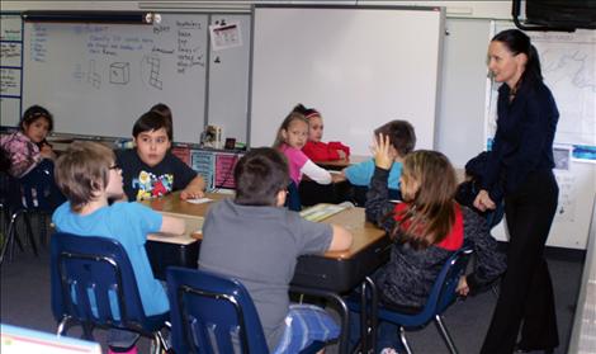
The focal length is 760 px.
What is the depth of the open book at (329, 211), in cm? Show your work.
Edges: (304, 218), (350, 202)
Physical size ≈ 20.1 cm
Size in pixels = sqrt((350 - 304)^2 + (218 - 202)^2) = 49 px
Depth = focal length * physical size / size in pixels = 760 * 20.1 / 49 = 311.8 cm
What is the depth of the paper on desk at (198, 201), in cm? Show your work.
Edges: (188, 202), (212, 199)
Physical size ≈ 10.9 cm
Size in pixels = sqrt((212 - 188)^2 + (202 - 199)^2) = 24 px
Depth = focal length * physical size / size in pixels = 760 * 10.9 / 24 = 345.2 cm
